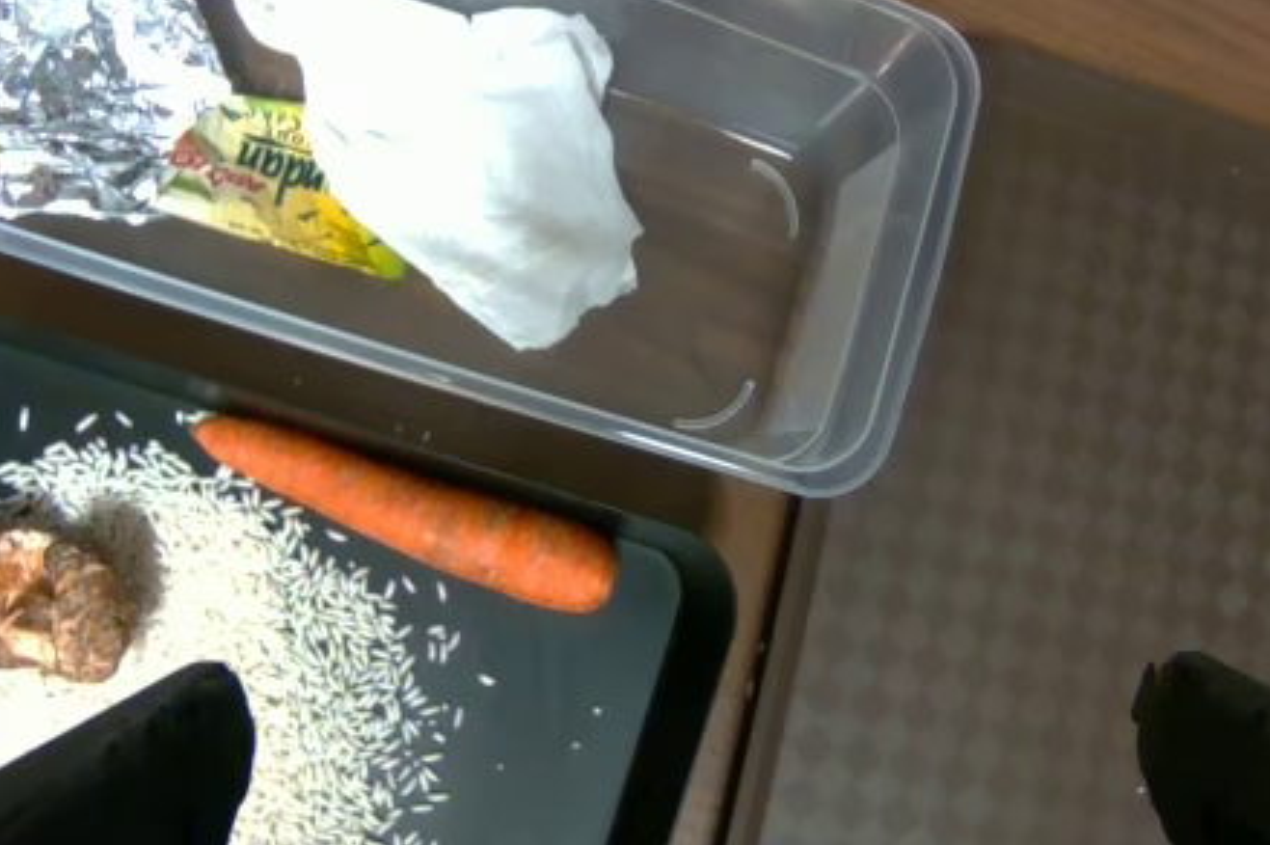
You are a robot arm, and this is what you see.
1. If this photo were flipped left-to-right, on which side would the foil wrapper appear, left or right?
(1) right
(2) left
1
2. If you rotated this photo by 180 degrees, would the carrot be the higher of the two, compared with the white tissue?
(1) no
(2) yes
2
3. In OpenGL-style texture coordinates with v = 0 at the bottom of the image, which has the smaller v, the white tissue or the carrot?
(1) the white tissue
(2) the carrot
2
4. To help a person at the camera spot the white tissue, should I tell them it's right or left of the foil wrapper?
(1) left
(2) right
2
